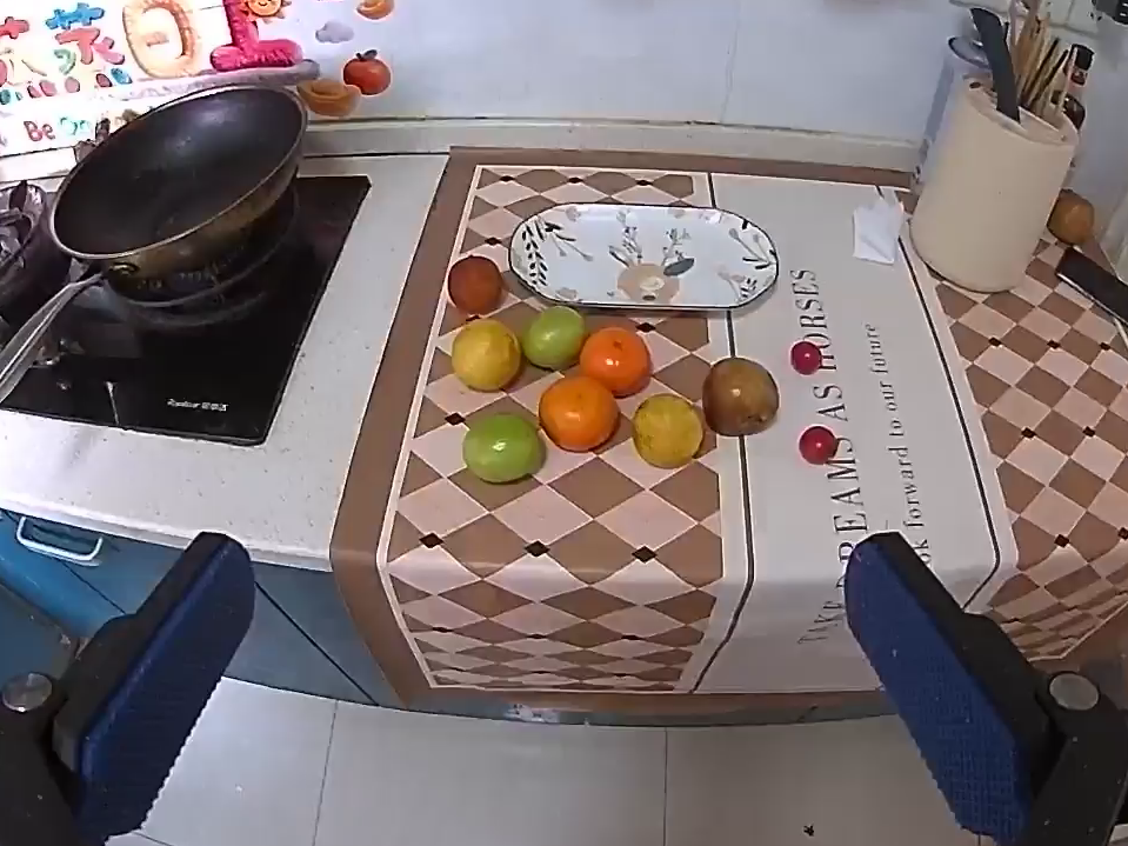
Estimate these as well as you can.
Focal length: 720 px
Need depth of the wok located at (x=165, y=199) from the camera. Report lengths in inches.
I'd estimate 30.2 inches.
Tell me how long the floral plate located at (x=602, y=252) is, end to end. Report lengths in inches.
Around 11.0 inches long.
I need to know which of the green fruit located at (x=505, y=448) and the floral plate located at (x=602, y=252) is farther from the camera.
The farther one is the floral plate.
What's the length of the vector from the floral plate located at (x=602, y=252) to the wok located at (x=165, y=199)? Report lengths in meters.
Around 0.522 meters, point to point.
